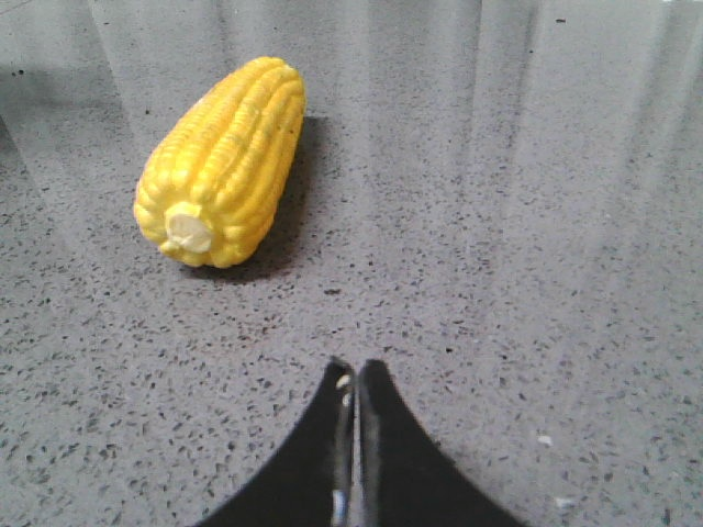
Width-wise, the corn comes in at 0.05 m.
Looking through the camera, the corn is about 0.19 m away.
